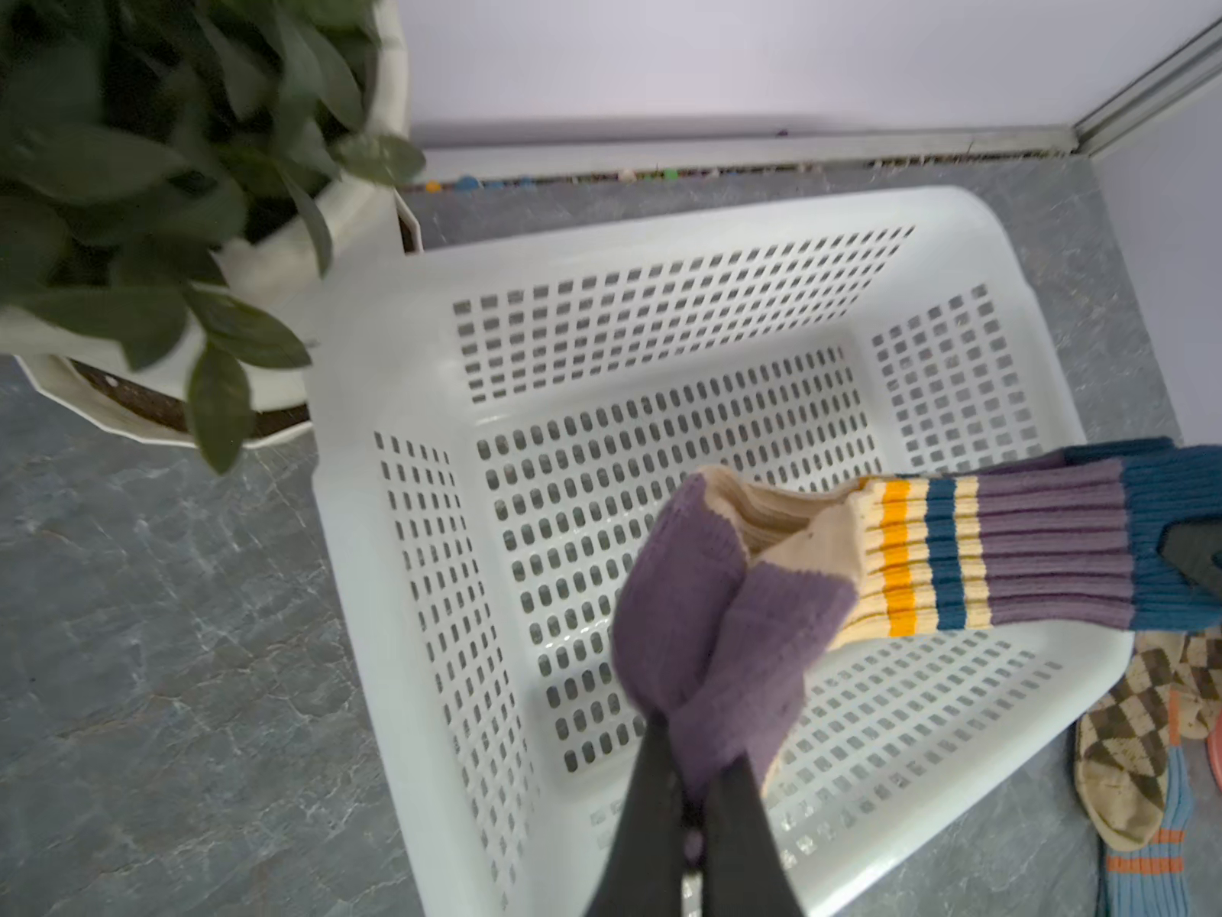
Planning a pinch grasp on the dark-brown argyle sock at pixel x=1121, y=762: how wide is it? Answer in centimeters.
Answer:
7.2
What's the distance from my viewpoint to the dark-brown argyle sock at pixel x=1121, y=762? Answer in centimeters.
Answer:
38.5
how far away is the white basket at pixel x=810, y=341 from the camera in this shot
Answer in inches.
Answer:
14.0
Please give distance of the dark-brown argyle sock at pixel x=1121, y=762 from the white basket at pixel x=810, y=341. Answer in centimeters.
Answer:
37.7
